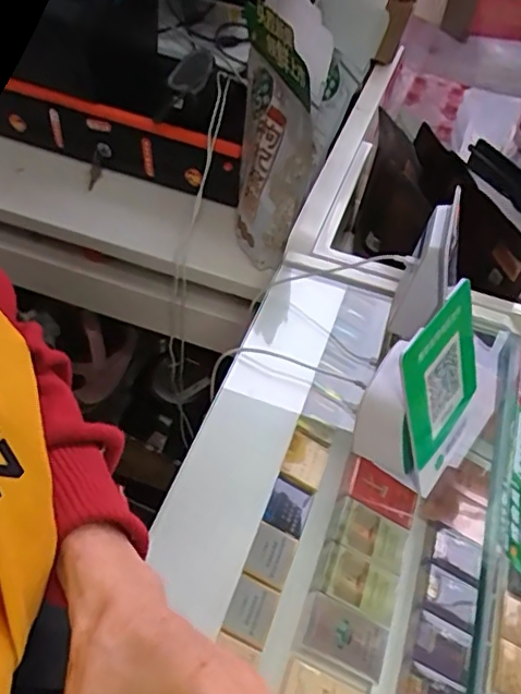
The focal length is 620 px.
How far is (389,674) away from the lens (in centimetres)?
59.9

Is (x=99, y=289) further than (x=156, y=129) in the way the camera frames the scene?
Yes

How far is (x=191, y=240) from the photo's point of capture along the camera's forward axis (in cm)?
79.4

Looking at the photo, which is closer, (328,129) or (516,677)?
(516,677)

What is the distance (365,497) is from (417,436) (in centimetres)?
23.2

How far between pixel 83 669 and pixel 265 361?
14.98 inches

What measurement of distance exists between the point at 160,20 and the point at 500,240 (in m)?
0.559

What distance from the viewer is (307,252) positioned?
71.1cm

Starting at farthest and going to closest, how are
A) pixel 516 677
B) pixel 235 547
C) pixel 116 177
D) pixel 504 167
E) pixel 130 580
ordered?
1. pixel 504 167
2. pixel 116 177
3. pixel 516 677
4. pixel 235 547
5. pixel 130 580

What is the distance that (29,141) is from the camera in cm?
87.0

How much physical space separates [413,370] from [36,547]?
287mm

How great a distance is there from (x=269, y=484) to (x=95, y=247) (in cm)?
41.7

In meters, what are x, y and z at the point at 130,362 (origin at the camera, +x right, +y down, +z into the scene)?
(-0.268, 0.031, 1.285)

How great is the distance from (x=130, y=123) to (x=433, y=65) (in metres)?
0.659

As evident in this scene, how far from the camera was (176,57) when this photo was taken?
88.0cm

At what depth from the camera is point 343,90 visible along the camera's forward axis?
28.76 inches

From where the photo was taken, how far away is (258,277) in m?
0.777

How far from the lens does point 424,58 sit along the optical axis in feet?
3.830

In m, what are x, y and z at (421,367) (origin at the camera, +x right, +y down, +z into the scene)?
(0.121, 0.016, 0.464)

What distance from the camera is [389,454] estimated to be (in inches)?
20.02

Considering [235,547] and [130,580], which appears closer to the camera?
[130,580]

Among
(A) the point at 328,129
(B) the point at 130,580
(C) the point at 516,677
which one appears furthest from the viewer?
(A) the point at 328,129

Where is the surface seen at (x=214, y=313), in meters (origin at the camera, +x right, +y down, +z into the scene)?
(-0.061, -0.045, 0.819)
